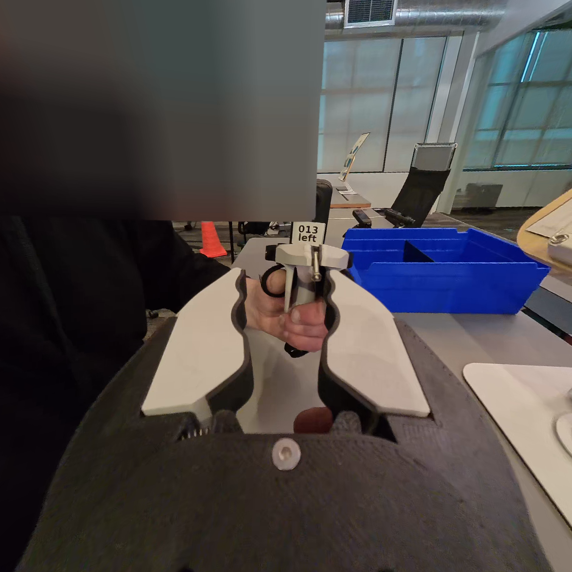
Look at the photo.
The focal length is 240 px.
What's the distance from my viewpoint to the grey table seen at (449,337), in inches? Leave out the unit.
14.6

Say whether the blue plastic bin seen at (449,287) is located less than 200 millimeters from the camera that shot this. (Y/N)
N.

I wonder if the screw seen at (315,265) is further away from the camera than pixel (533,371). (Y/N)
N.

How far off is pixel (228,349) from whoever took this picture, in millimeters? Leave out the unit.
79

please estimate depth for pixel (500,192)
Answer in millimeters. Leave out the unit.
4593

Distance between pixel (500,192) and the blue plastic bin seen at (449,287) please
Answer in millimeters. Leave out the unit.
5961

